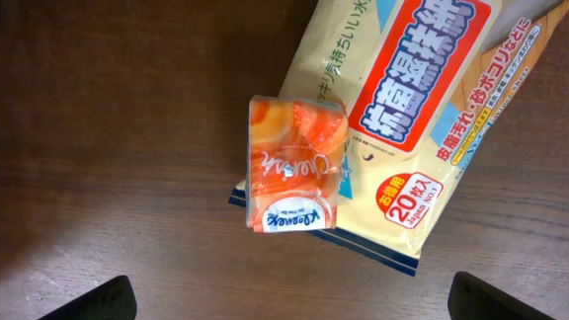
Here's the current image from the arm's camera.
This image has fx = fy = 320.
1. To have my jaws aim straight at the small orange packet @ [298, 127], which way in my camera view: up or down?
up
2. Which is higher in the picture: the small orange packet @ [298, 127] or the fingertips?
The small orange packet @ [298, 127].
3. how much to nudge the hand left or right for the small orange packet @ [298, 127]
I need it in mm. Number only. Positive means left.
-3
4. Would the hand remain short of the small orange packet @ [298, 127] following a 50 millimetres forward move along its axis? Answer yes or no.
Yes.
